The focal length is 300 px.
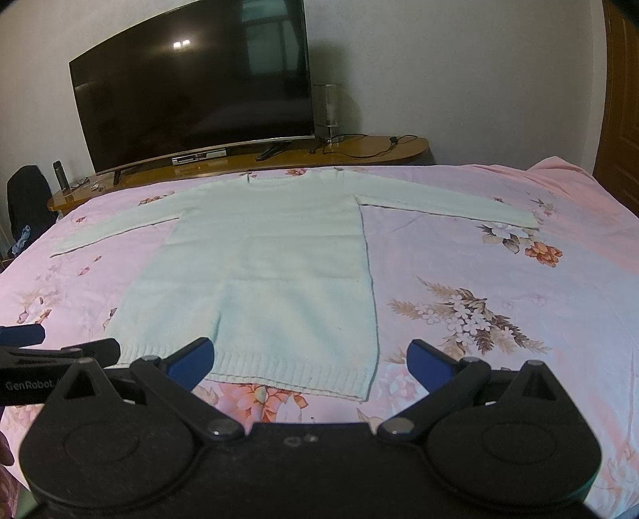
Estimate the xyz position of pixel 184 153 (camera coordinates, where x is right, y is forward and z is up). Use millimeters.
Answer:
(-598, 1183, 532)

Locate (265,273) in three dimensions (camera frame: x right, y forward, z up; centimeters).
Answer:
(-7.4, 42.4, -0.2)

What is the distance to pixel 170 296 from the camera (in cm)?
39.6

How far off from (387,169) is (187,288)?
0.565 m

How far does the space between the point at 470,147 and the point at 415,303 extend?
4.276 feet

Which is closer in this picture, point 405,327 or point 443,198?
point 405,327

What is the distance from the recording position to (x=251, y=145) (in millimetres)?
1192

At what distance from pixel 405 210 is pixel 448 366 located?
49.3 cm

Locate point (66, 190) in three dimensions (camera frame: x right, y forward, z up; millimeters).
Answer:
(-1563, 1324, 507)

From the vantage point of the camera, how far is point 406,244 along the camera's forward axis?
0.468 metres

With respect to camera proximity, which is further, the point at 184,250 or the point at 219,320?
the point at 184,250

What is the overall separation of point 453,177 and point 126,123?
1.374 meters

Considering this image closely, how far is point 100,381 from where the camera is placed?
0.209 feet

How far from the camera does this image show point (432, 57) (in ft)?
3.398

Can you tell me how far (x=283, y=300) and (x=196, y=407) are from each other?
317 mm

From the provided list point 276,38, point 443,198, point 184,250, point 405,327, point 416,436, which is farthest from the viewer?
point 276,38

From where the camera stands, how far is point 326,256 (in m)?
0.450

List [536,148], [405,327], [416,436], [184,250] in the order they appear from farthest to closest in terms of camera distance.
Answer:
[536,148] → [184,250] → [405,327] → [416,436]

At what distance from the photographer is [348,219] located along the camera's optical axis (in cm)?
53.1

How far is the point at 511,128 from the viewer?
3.826 feet

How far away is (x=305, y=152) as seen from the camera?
115.7 cm

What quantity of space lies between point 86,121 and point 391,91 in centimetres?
151.9

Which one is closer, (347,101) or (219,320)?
(219,320)
